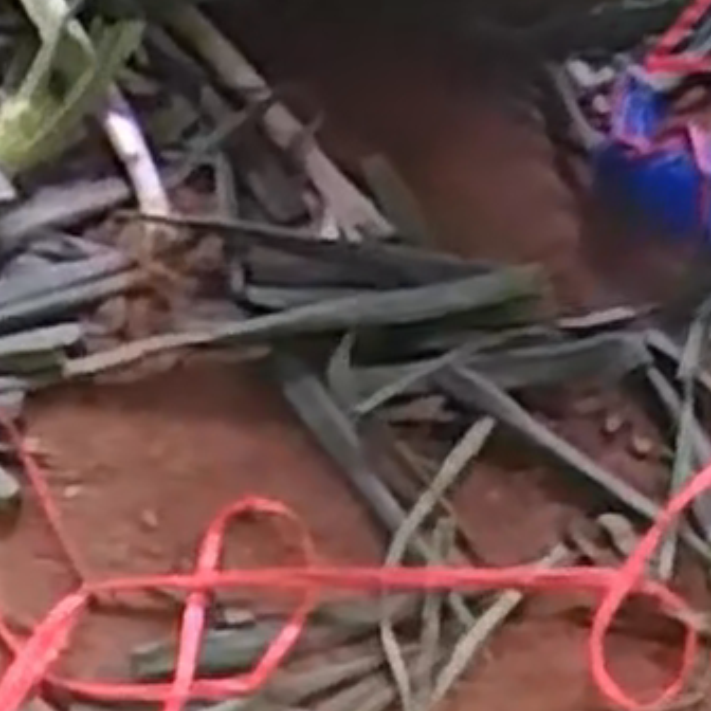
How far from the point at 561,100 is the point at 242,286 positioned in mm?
356

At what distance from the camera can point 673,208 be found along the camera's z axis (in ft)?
4.554

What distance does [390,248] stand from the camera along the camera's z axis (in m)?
1.413

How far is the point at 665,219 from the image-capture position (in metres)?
1.388

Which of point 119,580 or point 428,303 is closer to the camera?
point 119,580

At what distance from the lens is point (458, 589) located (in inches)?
48.26

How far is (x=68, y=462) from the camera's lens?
4.280 ft

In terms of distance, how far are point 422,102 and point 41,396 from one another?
1.622 feet

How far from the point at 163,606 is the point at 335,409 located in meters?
0.206

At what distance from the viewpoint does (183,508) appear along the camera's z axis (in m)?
1.291

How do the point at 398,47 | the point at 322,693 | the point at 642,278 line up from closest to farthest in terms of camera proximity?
1. the point at 322,693
2. the point at 642,278
3. the point at 398,47

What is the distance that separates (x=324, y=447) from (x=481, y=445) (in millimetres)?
124

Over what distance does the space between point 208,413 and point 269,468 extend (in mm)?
68

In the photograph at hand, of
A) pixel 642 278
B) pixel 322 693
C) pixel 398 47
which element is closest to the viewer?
pixel 322 693

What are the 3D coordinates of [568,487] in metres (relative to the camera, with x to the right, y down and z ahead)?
(0.166, 0.103, 1.274)

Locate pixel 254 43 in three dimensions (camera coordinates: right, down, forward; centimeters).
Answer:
(-9.7, -30.2, 163.5)

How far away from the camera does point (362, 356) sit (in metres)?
1.353

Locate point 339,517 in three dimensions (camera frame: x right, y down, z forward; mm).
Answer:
(-12, 126, 1277)

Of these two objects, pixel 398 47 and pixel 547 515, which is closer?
pixel 547 515

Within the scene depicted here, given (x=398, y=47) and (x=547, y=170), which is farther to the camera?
(x=398, y=47)

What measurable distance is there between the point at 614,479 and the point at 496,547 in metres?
0.110

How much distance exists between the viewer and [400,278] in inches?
55.08

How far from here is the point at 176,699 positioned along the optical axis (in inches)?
46.58
